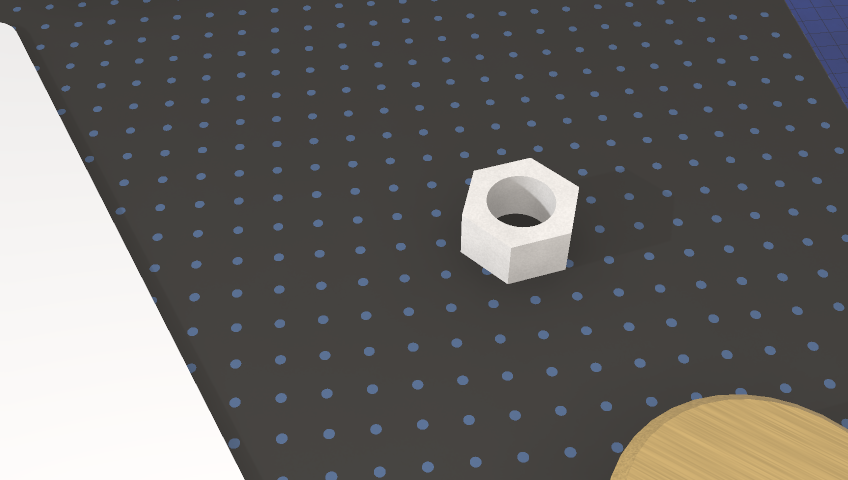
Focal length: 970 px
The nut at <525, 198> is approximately 38 mm in width.
